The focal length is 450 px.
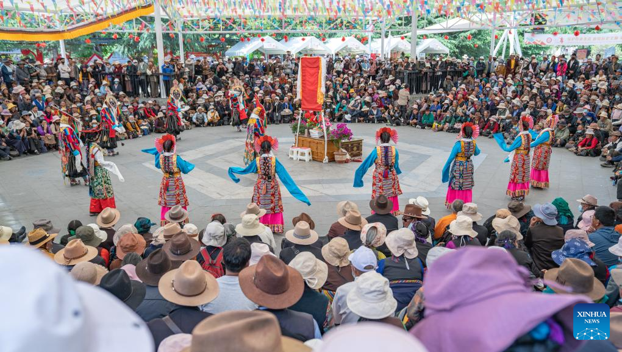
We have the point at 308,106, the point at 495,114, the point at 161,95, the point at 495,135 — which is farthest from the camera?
the point at 161,95

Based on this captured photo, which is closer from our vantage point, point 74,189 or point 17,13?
point 74,189

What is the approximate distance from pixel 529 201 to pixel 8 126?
40.4 ft

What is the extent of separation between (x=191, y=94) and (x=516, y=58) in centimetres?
1315

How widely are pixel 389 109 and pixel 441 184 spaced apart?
7763mm

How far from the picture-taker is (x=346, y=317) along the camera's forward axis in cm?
280

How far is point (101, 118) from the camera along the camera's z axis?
10977 mm

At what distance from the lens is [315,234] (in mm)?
4504

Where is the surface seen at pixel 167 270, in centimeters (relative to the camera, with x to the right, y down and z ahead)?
(-102, 67, 321)

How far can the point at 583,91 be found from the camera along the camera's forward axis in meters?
13.3

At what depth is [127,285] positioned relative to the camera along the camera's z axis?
276 cm

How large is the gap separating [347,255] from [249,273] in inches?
45.6

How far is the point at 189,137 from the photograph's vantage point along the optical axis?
14109 mm

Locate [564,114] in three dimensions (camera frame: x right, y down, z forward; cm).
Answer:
(709, -173, 1270)

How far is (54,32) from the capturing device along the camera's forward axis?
16250mm

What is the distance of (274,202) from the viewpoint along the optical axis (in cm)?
668

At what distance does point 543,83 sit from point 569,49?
17.6 metres

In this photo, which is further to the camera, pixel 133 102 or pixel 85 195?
pixel 133 102

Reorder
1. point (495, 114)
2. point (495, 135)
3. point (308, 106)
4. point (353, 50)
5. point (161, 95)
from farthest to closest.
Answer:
point (353, 50) > point (161, 95) > point (495, 114) > point (308, 106) > point (495, 135)

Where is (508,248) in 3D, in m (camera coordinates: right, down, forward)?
(1.67, 0.61, 3.84)

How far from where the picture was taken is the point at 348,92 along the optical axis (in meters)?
17.8

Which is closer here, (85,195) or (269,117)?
(85,195)

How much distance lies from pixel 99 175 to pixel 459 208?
18.2 ft
